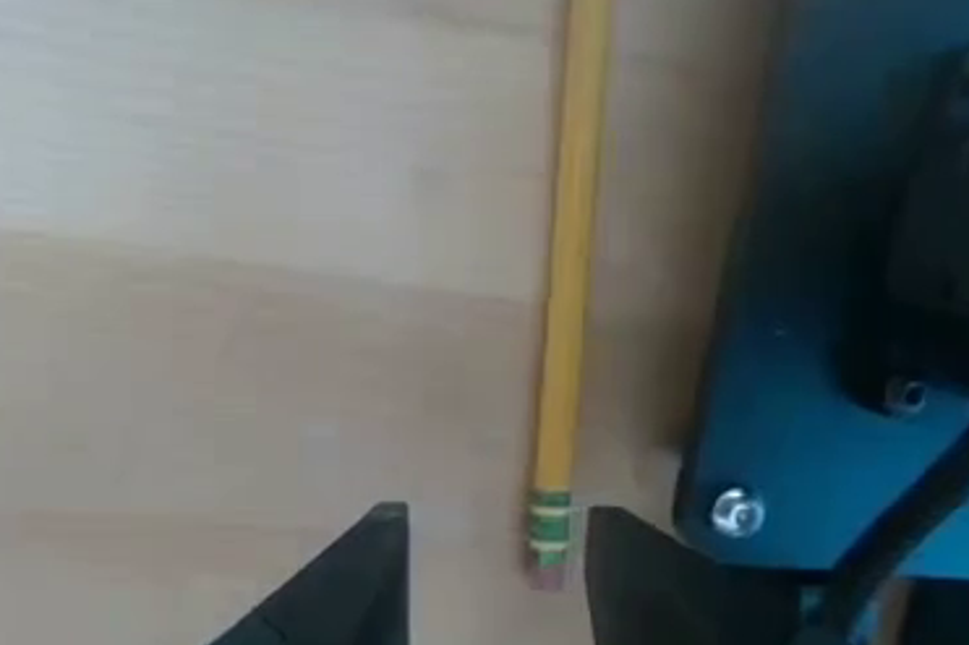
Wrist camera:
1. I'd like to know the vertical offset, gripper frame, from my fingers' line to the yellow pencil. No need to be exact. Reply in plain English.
Aligning the fingers with the yellow pencil, as seen in the wrist camera, takes a vertical move of 38 mm up.
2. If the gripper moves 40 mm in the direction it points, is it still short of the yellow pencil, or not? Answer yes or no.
yes
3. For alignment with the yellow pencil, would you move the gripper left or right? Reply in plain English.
The lateral correction needed for the yellow pencil is to the right.
